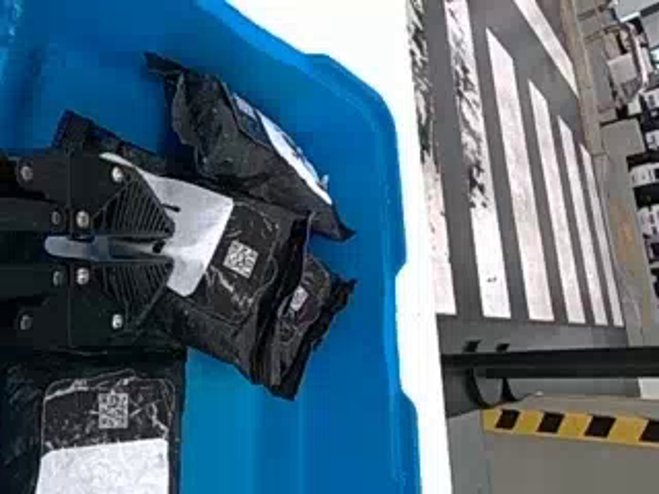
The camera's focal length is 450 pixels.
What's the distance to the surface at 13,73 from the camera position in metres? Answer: 0.20 metres.
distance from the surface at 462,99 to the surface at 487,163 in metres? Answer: 0.44 metres.
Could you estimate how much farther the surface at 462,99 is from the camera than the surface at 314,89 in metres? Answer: 2.51 metres.
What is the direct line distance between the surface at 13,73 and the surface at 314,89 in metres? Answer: 0.16 metres.
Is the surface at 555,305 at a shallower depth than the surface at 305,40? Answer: Nope.
